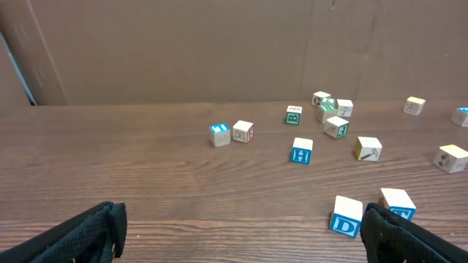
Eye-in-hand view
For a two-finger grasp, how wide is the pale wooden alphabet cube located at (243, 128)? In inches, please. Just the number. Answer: 1.5
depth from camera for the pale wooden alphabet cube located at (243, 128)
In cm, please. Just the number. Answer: 44.0
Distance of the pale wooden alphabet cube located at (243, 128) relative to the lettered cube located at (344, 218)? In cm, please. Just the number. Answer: 23.1
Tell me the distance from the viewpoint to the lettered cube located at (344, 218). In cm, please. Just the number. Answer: 26.3
